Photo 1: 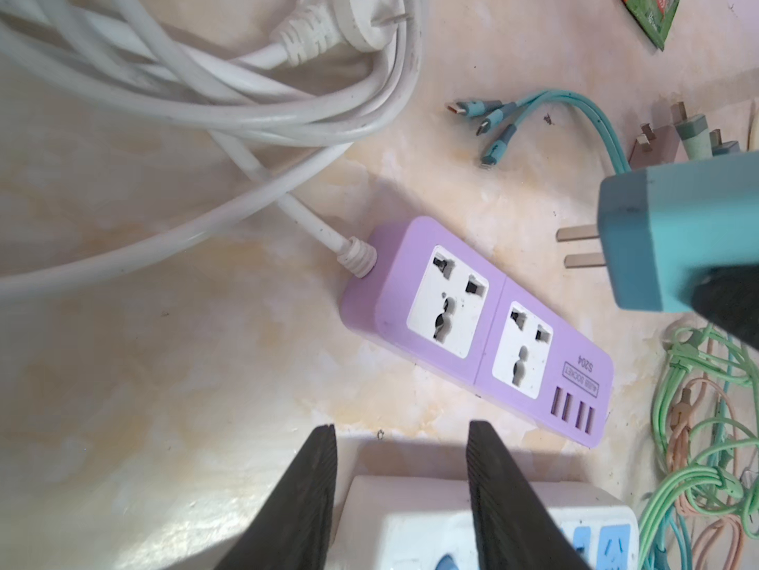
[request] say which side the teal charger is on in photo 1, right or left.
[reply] right
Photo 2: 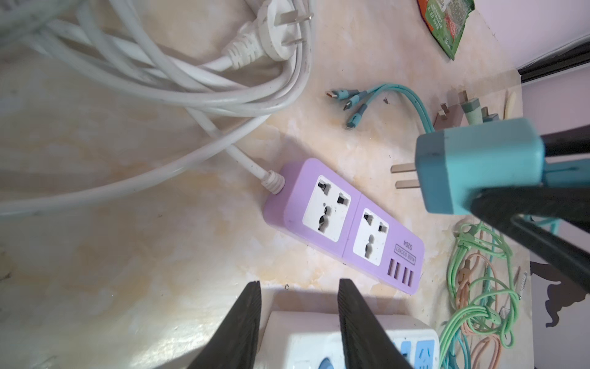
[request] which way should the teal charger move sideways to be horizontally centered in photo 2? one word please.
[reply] left
